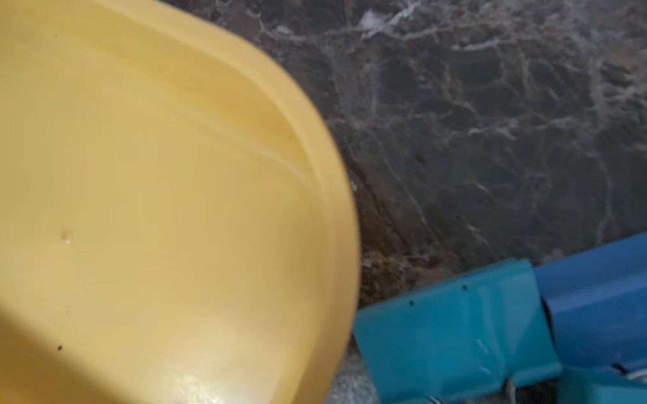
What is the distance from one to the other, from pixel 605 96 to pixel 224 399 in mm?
157

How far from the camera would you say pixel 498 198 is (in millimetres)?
141

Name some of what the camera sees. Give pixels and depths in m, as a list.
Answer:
- box (18, 234): 0.182 m

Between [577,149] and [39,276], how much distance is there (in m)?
0.208

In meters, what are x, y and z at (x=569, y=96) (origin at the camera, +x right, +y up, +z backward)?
(0.074, 0.029, -0.139)

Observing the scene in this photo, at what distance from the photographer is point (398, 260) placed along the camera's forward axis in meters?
0.147

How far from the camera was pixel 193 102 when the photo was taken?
0.163m

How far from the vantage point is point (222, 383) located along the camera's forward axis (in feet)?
0.516

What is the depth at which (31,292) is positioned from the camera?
0.178m

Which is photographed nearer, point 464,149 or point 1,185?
point 464,149

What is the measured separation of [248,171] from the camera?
0.160 metres

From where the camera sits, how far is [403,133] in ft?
0.488

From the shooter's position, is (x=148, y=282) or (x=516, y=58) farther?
(x=148, y=282)

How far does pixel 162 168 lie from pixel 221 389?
82 mm

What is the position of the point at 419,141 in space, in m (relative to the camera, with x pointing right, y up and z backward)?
(0.031, 0.018, -0.147)

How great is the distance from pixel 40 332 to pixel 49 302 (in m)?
0.013

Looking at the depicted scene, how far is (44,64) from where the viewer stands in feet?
0.598

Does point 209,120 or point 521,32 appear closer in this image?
point 521,32
